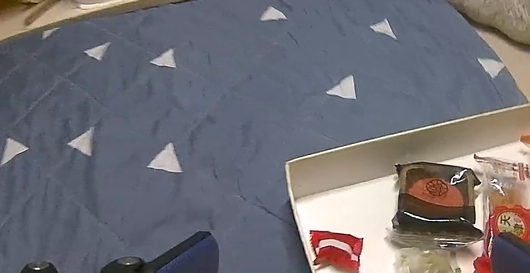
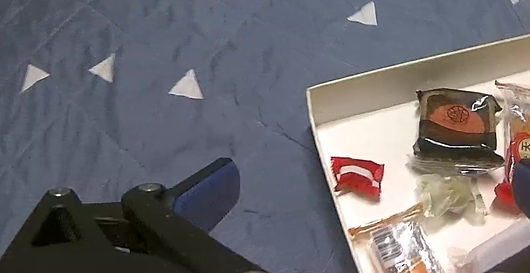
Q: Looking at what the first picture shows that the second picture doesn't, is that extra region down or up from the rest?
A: up
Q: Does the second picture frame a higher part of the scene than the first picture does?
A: no
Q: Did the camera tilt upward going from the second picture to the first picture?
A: yes
